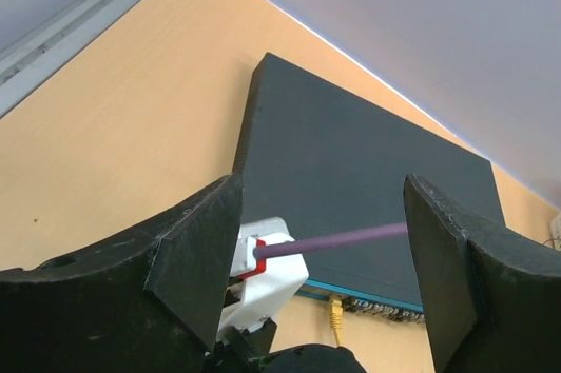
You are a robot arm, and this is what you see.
> Could you estimate how far the yellow plug is from the fingertips of the gripper? Tell me briefly.
12.7 inches, roughly.
